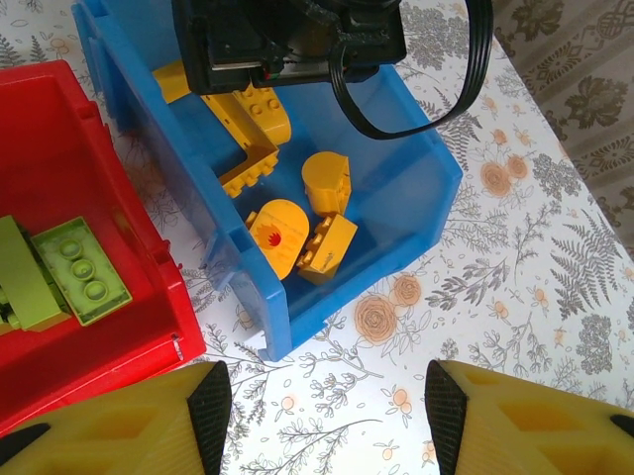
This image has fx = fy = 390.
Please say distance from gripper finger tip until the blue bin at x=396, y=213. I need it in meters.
It's 0.218 m.
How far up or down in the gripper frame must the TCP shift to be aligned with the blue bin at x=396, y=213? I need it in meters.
Move the gripper 0.041 m down.
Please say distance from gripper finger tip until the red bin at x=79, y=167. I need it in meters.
It's 0.255 m.
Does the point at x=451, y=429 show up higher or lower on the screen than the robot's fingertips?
The point at x=451, y=429 is lower in the picture.
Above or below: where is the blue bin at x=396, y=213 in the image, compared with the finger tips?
In the image, the blue bin at x=396, y=213 is above the finger tips.
